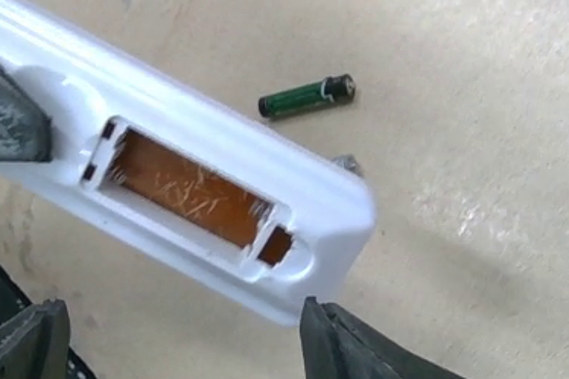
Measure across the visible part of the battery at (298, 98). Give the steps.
True size ≈ 4.3 cm
Edges: (259, 108), (354, 86)
Apparent size = sqrt((354 - 259)^2 + (108 - 86)^2) = 98 px
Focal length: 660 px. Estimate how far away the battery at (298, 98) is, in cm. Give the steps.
Distance from the camera = focal length * true size / apparent size = 660 * 4.3 / 98 = 29.0 cm
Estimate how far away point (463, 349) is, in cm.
22.7
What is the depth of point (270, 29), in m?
0.312
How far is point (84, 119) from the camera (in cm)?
17.8
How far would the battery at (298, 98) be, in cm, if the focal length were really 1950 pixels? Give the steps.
Distance from the camera = focal length * true size / apparent size = 1950 * 4.3 / 98 = 85.6 cm
